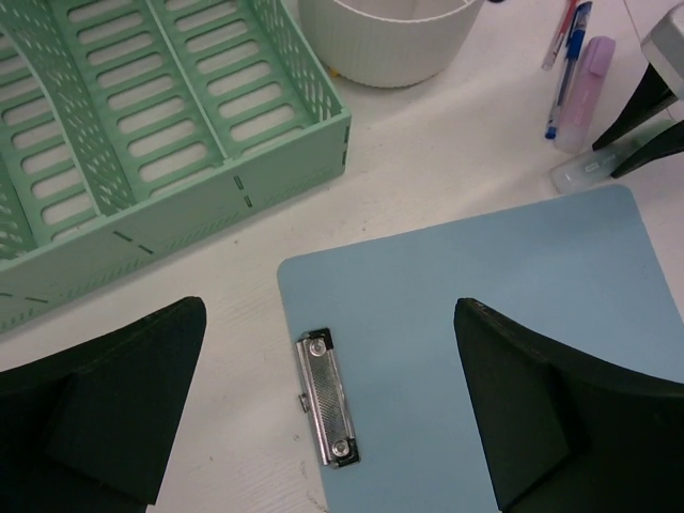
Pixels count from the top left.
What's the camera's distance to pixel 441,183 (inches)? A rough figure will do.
14 inches
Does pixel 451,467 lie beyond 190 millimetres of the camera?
yes
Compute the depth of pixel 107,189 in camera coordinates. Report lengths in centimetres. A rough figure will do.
27 centimetres
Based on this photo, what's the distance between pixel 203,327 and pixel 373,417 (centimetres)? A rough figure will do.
19 centimetres
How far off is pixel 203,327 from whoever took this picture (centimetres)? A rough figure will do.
15 centimetres
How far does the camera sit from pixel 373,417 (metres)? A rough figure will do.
0.31 metres
